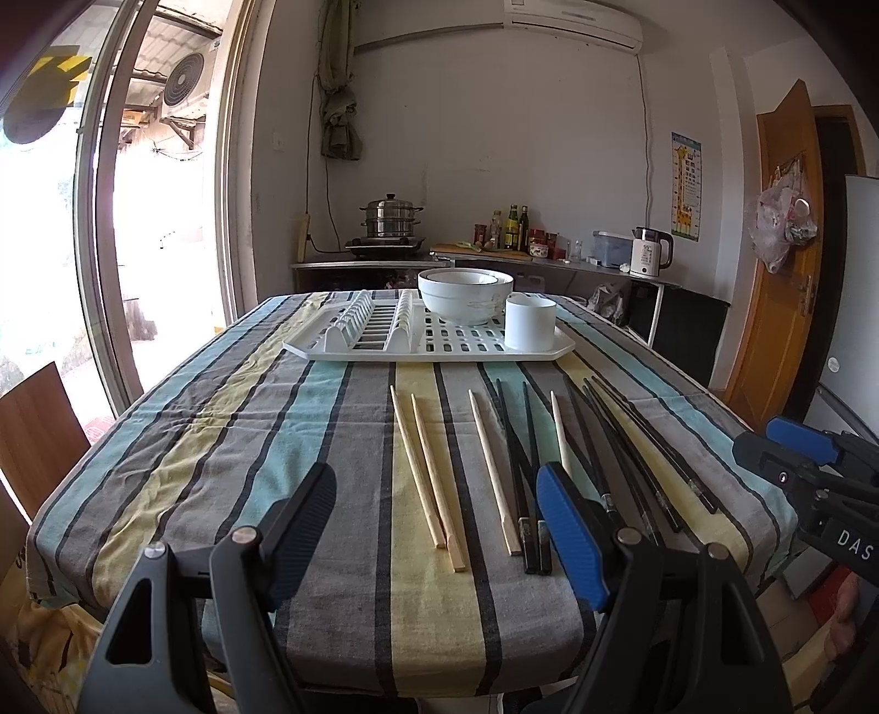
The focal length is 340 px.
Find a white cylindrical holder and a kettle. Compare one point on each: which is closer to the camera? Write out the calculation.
White cylindrical holder: pixel (529, 330), depth ≈ 40.7 cm
Kettle: pixel (648, 263), depth ≈ 123.1 cm
Compare the depths: 40.7 < 123.1
Answer: white cylindrical holder
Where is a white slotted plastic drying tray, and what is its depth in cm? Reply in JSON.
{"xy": [364, 328], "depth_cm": 50.0}
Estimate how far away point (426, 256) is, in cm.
142.9
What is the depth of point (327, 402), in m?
0.316
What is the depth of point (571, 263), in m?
1.422
